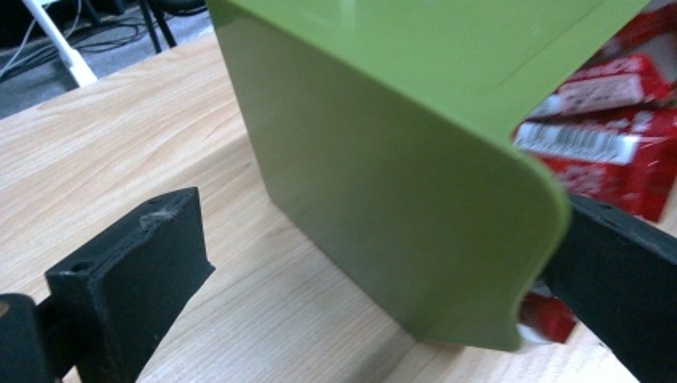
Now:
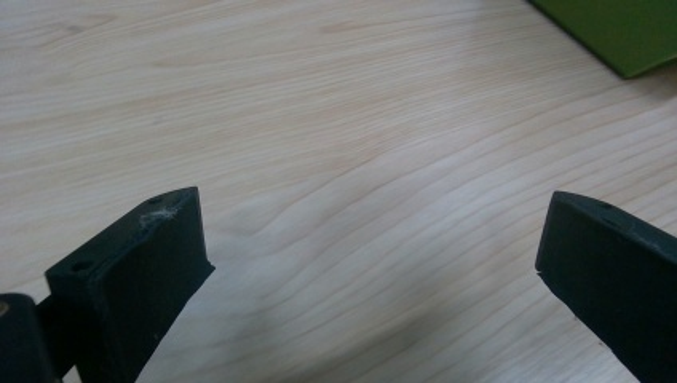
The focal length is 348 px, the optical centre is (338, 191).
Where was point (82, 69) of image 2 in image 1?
out of view
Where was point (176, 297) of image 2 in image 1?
on the gripper
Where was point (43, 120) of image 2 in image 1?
out of view
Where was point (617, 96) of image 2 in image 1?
[413, 367]
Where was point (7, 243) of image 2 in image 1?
out of view
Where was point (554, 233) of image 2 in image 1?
on the gripper
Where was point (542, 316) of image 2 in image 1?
out of view
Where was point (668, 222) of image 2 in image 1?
out of view
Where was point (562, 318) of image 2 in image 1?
out of view
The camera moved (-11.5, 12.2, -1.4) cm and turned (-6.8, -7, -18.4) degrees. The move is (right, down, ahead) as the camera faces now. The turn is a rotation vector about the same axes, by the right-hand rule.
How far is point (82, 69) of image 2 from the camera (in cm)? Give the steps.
Same point in image 1: out of view, so can't triangulate
Depth by eye ≈ 17.9 cm
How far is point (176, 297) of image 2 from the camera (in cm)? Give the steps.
Same point in image 1: it moves with the camera, so can't triangulate
Depth by eye ≈ 7.7 cm
